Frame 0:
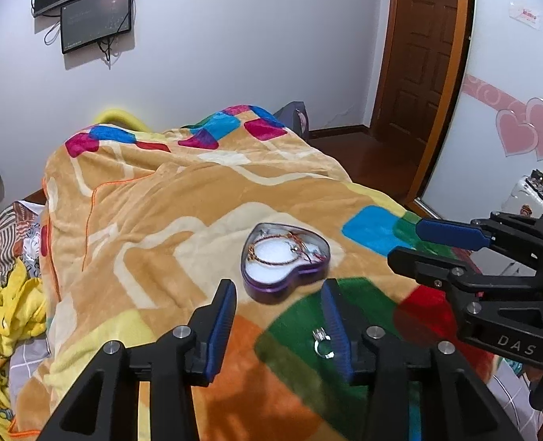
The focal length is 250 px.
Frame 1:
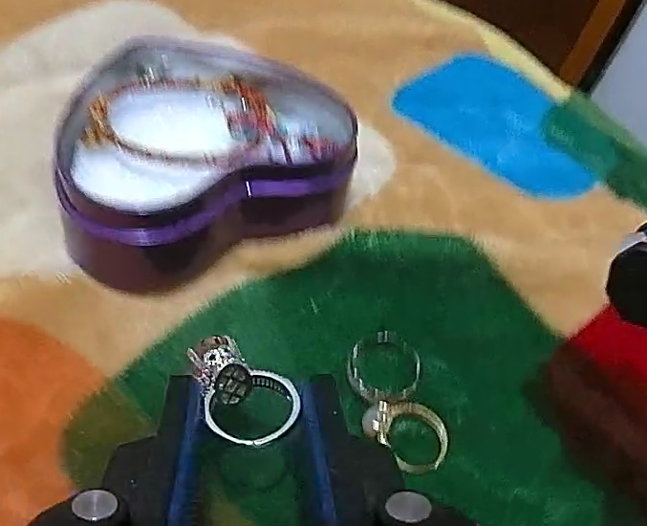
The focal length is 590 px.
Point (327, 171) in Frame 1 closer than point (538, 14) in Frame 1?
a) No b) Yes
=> b)
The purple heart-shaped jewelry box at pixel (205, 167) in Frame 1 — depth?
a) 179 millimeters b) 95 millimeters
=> a)
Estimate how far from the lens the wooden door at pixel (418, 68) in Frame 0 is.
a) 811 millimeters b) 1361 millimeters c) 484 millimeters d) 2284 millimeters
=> b)
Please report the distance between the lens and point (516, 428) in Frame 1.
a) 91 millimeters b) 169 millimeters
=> b)
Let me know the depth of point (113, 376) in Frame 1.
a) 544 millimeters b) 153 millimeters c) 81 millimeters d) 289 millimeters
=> b)
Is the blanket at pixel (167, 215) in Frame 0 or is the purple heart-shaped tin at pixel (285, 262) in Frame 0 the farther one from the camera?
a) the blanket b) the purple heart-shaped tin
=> a)
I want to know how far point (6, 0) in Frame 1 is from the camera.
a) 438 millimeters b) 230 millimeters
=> b)
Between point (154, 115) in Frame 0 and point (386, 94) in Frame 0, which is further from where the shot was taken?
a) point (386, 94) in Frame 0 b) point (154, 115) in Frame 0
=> a)
